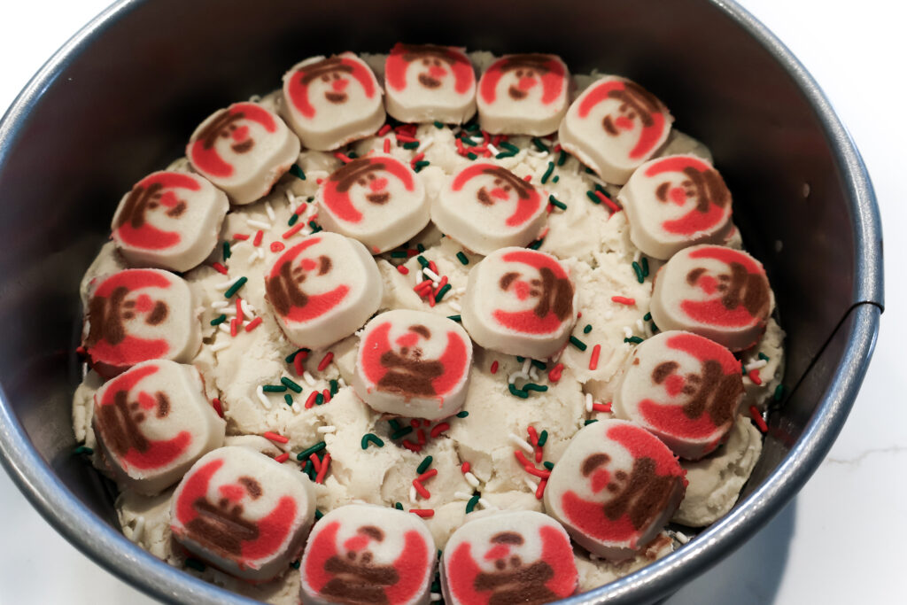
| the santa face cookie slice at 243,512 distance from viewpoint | 27.8 cm. |
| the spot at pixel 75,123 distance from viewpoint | 31.9 cm. |
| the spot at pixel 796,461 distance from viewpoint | 25.3 cm. |
